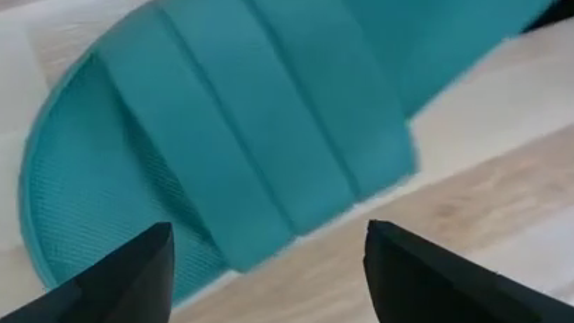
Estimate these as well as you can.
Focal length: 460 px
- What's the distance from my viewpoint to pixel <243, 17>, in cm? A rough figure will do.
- Along the camera's viewing axis, pixel <243, 17> is 15 cm out.
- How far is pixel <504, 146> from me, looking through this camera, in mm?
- The camera is separated from pixel <504, 146> by 266 mm.
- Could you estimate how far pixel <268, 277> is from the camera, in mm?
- The distance from the camera to pixel <268, 277> is 226 mm.
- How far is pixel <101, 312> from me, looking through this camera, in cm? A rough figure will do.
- The camera sees pixel <101, 312> at a depth of 6 cm.
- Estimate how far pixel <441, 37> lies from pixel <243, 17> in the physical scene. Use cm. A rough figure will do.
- The Euclidean distance from pixel <243, 17> to pixel <441, 37> measures 10 cm.
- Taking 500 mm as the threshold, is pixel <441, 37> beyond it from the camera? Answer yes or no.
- No.
